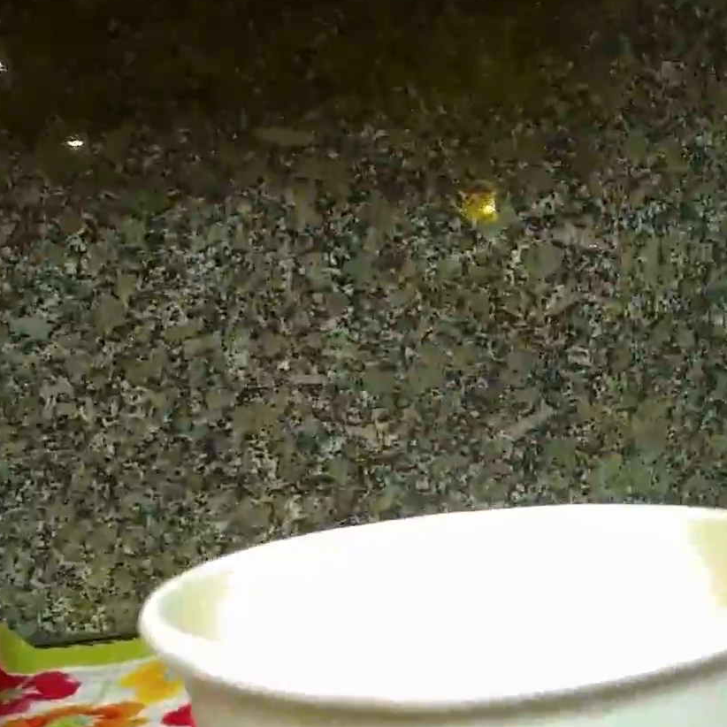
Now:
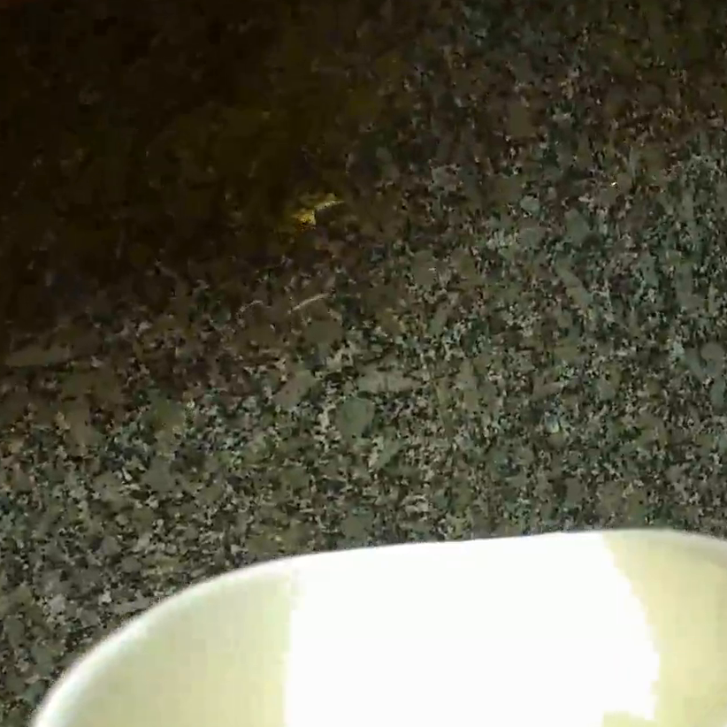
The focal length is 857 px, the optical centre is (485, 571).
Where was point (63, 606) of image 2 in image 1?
[245, 362]
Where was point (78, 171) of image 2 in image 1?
out of view
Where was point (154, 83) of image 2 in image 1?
out of view
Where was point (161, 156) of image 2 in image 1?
out of view
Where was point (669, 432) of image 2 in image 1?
out of view
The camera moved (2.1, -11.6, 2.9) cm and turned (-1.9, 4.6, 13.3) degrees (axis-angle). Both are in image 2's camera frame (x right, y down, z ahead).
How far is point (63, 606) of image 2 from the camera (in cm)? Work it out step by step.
In image 1: (245, 362)
Lens distortion: too large to triangulate
Depth by eye ≈ 44.4 cm
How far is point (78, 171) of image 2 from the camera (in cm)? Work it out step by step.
In image 1: out of view, so can't triangulate
Depth by eye ≈ 40.8 cm
